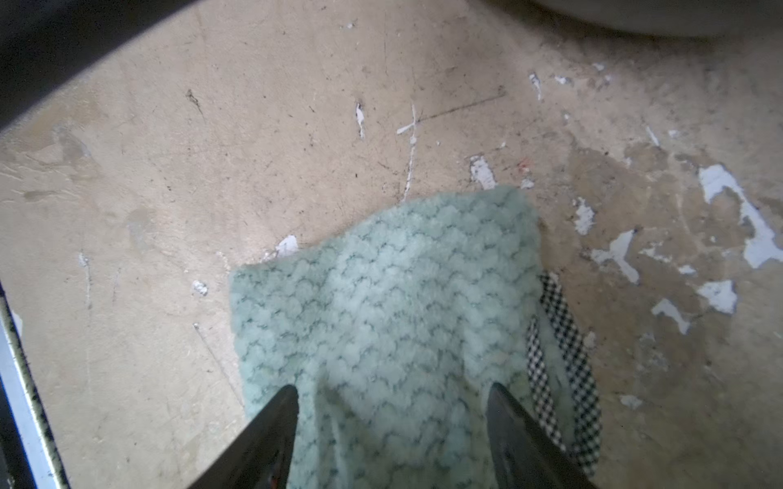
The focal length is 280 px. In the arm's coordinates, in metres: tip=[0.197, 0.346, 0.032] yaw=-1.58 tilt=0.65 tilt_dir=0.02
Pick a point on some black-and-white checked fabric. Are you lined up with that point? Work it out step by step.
Black-and-white checked fabric: at (585, 449)
Spot straight below the gripper: (391, 394)
Offset right in the image ≈ 0.078 m
Offset up in the image ≈ -0.023 m
Image right, in the arm's axes = (cos(yaw), sin(yaw)) = (cos(-1.58), sin(-1.58)) = (-0.009, -1.000)
Image up, in the arm's axes = (-sin(yaw), cos(yaw)) = (1.000, -0.009)
Move = offset right × image right + offset up × image up = 0.078 × (-0.009, -1.000) + (-0.023) × (1.000, -0.009) = (-0.024, -0.078) m
Target = tip + move = (0.197, 0.346) + (-0.024, -0.078) = (0.173, 0.268) m
Distance to move = √((-0.024)² + (-0.078)²) = 0.082 m
Lined up (within 0.02 m)? 0.082 ≥ 0.02, so no
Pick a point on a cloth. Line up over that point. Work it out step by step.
Cloth: at (390, 320)
Spot straight below the gripper: (391, 394)
Offset right in the image ≈ -0.001 m
Offset up in the image ≈ 0.024 m
Image right, in the arm's axes = (cos(yaw), sin(yaw)) = (cos(-1.58), sin(-1.58)) = (-0.009, -1.000)
Image up, in the arm's axes = (-sin(yaw), cos(yaw)) = (1.000, -0.009)
Move = offset right × image right + offset up × image up = -0.001 × (-0.009, -1.000) + 0.024 × (1.000, -0.009) = (0.024, 0.001) m
Target = tip + move = (0.197, 0.346) + (0.024, 0.001) = (0.221, 0.347) m
Distance to move = √(0.024² + 0.001²) = 0.024 m
Lined up before the move (within 0.02 m)? 0.024 ≥ 0.02, so no
